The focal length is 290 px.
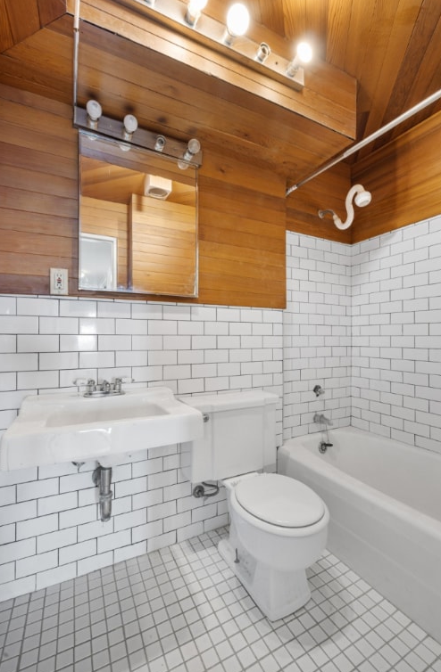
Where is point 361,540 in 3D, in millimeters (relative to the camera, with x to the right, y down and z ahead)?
(692, 1009, 1448)

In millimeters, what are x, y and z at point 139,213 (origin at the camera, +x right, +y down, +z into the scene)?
(-431, -655, 1562)

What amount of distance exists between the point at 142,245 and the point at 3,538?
152cm

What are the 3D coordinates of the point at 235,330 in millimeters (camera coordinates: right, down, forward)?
(94, -38, 1872)

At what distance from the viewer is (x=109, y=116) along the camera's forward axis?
1464 mm

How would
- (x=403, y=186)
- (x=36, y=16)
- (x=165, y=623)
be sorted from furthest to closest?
1. (x=403, y=186)
2. (x=165, y=623)
3. (x=36, y=16)

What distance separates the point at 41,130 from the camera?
1351mm

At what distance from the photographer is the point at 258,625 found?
1.23m

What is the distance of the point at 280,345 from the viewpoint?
2047mm

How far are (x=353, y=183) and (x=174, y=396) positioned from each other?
2.29 metres

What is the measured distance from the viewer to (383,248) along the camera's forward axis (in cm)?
223

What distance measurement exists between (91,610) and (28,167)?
1.99 metres

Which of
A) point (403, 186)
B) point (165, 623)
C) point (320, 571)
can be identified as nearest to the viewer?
point (165, 623)

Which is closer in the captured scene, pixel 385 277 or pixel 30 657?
pixel 30 657

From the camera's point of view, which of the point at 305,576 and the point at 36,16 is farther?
the point at 305,576

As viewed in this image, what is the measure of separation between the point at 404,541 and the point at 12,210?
2240 millimetres

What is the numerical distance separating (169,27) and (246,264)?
1.13m

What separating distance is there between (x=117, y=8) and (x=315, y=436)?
2497 mm

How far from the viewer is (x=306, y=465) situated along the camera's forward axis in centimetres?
173

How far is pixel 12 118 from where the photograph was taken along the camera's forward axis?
1299 mm

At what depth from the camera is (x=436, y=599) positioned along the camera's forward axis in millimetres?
1150

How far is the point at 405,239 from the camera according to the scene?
207 cm
